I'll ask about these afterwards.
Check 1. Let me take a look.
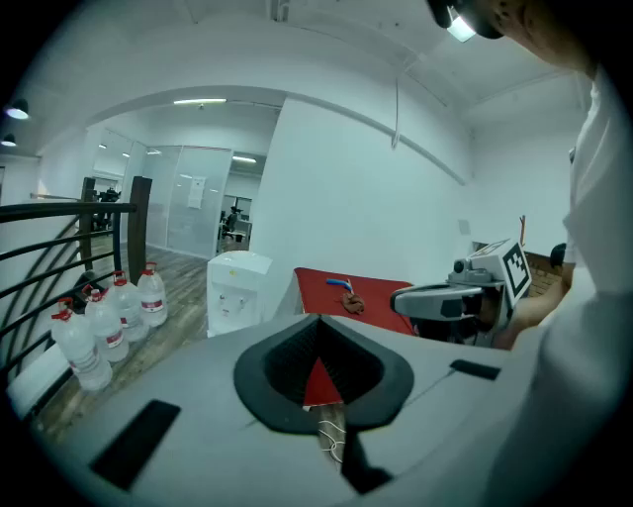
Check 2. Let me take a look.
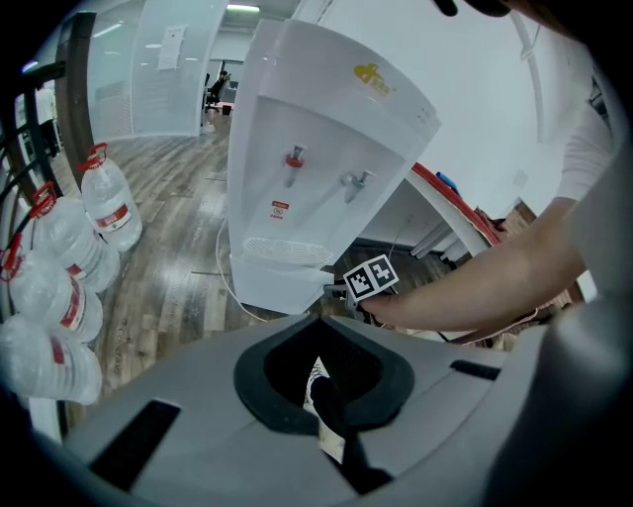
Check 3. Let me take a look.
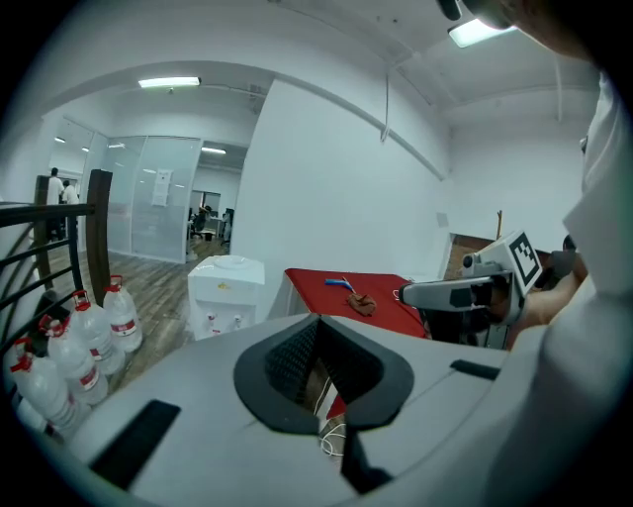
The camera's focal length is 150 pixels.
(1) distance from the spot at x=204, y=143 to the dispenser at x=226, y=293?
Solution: 328 centimeters.
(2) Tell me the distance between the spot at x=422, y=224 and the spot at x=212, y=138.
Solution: 372 centimeters.
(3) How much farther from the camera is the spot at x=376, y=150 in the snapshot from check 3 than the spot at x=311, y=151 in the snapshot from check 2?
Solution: 96 centimeters.
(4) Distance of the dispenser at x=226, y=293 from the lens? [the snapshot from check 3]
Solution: 50 centimeters.
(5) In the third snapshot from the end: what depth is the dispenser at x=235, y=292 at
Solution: 70 centimeters.
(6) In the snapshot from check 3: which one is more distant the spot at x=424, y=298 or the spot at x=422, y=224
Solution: The spot at x=422, y=224.
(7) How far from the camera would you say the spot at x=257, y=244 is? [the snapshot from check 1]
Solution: 111 centimeters.
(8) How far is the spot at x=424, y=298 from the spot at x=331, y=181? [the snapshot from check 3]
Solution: 110 centimeters.
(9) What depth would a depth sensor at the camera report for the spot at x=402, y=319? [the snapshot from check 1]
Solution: 71 centimeters.
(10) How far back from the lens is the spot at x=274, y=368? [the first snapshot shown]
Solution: 6 centimeters.
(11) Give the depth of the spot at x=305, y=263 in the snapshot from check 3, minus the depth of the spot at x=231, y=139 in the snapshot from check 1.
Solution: -132 centimeters.
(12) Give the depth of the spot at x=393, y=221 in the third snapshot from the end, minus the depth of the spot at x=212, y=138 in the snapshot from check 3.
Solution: -73 centimeters.
